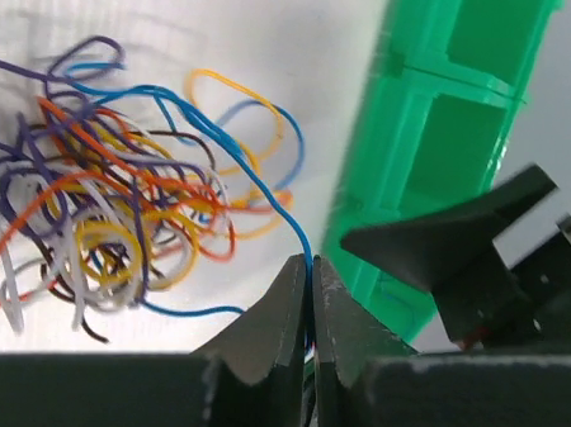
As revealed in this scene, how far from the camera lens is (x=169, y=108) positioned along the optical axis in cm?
20.8

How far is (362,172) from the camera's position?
1.273 ft

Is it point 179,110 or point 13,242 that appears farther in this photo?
point 179,110

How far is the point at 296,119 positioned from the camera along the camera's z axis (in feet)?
0.984

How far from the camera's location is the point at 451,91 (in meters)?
0.355

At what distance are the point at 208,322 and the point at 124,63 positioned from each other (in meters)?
0.166

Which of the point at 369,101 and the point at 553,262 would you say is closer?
the point at 553,262

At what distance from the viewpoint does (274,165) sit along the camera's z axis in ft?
0.980

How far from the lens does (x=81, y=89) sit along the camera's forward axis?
0.556 ft

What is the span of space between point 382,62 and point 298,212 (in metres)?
0.131

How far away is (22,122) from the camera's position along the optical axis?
0.155 m

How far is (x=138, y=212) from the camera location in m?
0.157

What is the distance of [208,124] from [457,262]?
0.547 ft

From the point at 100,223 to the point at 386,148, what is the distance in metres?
0.257

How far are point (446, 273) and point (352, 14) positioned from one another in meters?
0.171

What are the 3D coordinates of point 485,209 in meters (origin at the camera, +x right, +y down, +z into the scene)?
(0.111, -0.002, 0.271)

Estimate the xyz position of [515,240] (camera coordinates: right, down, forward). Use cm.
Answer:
(36.1, 4.2, 75.8)

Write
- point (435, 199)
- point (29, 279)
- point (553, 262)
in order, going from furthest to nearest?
point (435, 199) > point (553, 262) > point (29, 279)

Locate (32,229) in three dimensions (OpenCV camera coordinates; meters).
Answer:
(-0.074, 0.005, 0.149)

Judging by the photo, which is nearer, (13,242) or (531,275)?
(13,242)

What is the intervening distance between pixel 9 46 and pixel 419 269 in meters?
0.230

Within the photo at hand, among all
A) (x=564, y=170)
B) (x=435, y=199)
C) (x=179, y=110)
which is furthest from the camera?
(x=564, y=170)

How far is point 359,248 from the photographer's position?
0.921 feet
